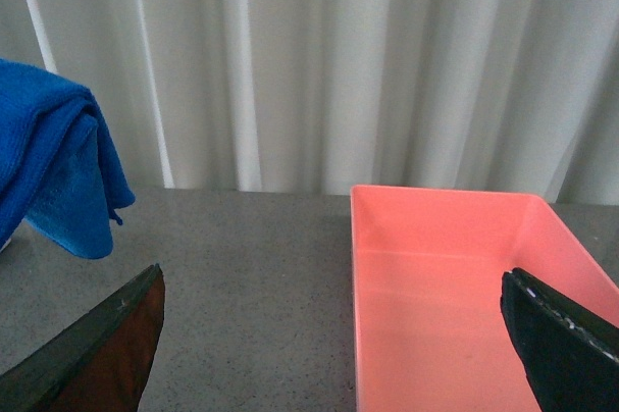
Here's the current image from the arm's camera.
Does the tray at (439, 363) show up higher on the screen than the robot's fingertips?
no
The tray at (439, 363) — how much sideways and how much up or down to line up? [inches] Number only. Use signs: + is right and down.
(+5.5, +11.4)
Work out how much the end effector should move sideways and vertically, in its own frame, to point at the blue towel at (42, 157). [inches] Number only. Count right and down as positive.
(-6.9, +1.9)
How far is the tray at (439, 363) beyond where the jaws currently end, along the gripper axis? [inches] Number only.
7.5
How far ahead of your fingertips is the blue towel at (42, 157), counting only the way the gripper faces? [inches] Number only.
6.6
